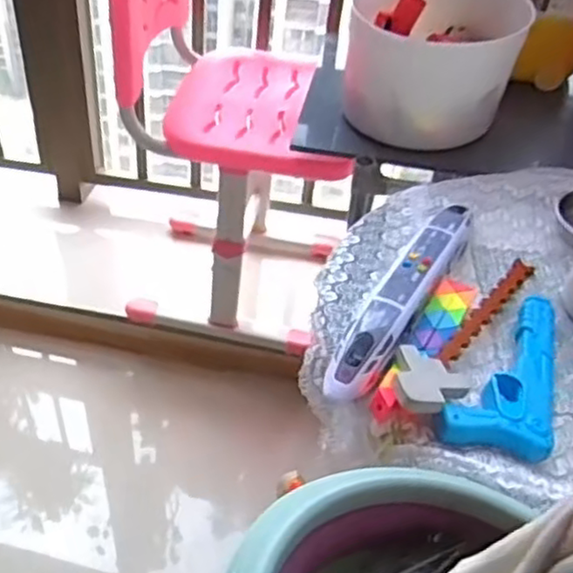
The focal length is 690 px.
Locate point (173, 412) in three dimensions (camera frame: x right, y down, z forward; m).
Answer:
(-0.407, 0.451, 2.396)

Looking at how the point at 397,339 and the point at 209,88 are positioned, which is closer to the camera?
the point at 397,339

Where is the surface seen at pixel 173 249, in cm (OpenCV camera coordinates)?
(-27.1, -8.6, 162.1)

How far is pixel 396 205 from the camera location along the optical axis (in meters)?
0.91

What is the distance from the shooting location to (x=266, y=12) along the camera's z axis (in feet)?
4.38

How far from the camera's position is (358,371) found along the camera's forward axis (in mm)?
636

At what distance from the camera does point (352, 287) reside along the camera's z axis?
0.78 metres

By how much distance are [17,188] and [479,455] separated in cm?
147.8

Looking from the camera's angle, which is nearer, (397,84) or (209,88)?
(397,84)

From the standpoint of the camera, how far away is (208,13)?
4.446 feet

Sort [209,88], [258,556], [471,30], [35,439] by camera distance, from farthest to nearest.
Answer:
[35,439], [209,88], [471,30], [258,556]

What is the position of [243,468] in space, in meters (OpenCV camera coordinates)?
(-0.164, 0.677, 2.521)

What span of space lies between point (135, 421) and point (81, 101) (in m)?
1.30

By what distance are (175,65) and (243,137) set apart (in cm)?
29.5

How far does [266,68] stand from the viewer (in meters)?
1.32

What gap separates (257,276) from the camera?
1.63m

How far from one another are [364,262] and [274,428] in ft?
5.36

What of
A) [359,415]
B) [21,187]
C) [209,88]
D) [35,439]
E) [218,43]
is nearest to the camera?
[359,415]

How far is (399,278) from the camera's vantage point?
0.72m

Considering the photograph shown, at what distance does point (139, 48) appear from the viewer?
3.562 feet

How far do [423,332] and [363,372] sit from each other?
9.3 centimetres

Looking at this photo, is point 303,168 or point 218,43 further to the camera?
point 218,43

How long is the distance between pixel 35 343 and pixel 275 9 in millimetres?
1324
